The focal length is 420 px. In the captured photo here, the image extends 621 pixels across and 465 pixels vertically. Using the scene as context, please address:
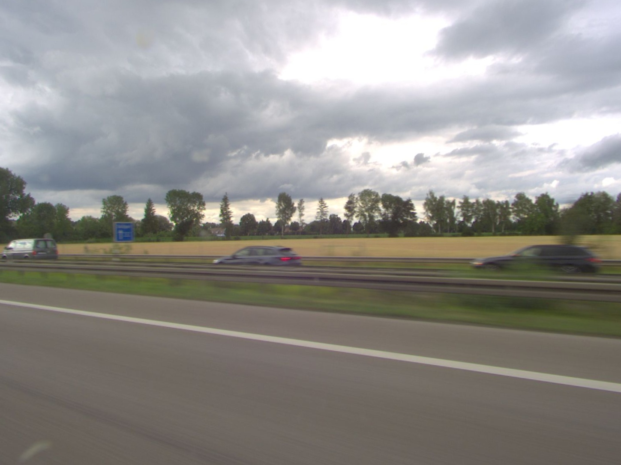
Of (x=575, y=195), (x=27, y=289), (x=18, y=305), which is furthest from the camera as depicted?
(x=575, y=195)

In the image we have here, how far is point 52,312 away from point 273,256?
1038 cm

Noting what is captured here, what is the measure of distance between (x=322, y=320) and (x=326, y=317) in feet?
0.93

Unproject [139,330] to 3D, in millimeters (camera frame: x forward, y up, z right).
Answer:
(7347, -1660, -3028)

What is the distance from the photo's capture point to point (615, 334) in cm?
688

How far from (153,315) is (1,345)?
9.75ft

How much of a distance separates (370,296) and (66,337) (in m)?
8.91

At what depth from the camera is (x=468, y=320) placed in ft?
26.4

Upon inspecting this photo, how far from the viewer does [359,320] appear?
8.33 meters

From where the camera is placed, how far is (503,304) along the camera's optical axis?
11.1 meters

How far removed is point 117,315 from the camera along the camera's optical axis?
29.2 feet

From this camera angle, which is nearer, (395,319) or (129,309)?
(395,319)

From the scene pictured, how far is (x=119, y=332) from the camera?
283 inches

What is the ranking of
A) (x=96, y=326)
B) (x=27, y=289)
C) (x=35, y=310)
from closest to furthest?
(x=96, y=326), (x=35, y=310), (x=27, y=289)

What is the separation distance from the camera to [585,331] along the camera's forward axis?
7.14 metres

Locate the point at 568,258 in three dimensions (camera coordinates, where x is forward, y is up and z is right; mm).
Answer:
(17495, -1022, 10621)

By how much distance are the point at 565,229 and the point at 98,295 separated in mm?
23520

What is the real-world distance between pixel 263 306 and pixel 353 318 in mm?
2716

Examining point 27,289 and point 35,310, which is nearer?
point 35,310

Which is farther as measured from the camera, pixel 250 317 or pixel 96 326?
pixel 250 317

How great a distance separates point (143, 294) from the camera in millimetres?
12619

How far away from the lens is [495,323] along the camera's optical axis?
309 inches

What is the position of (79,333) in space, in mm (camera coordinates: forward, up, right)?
(7227, -1686, -4026)
